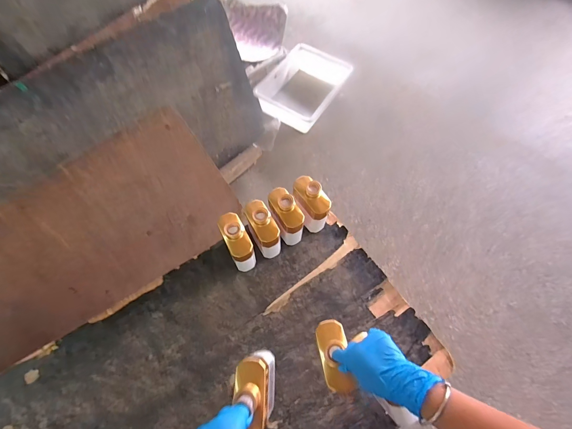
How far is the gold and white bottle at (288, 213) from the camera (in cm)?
73.0
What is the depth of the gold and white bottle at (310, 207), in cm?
73.8
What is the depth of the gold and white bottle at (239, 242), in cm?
70.2
